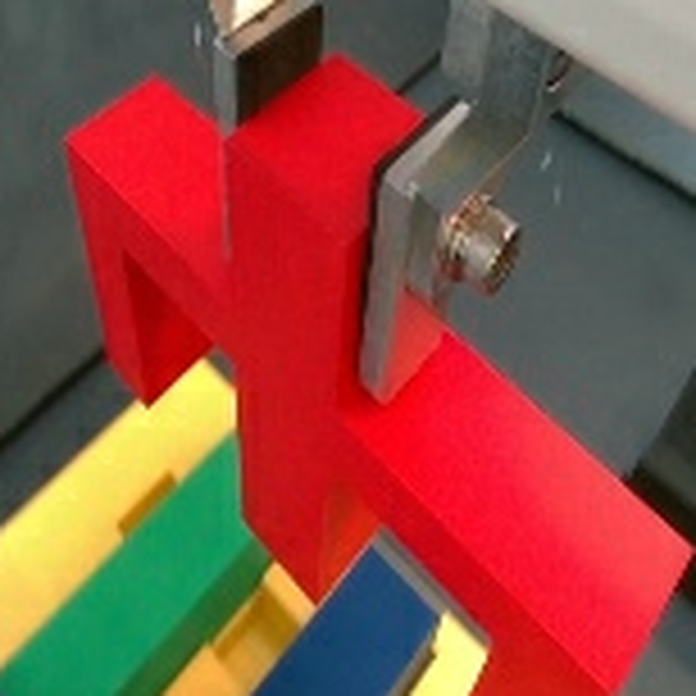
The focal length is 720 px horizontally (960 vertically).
[request] what is distance of pixel (257,70) to the camera
Reply in plain English.
[reply] Approximately 0.131 meters.
[request] How much further away from here is pixel (120,125) than pixel (639,580)? Reply in plain English.
[reply] Something like 0.053 meters.
[request] Tell me the depth offset from pixel (329,557) to pixel (93,566). Reply in plain English.
[reply] By about 0.124 meters.
[request] How far from the camera would you say pixel (675,370) is? Reply in plain English.
[reply] 0.467 meters or so.
[request] Pixel (639,170) — depth? Reply in plain English.
[reply] Close to 0.571 meters.
[request] Work out how far pixel (120,125) is from pixel (329,557). Reply in plain English.
[reply] About 0.099 meters, straight-line.
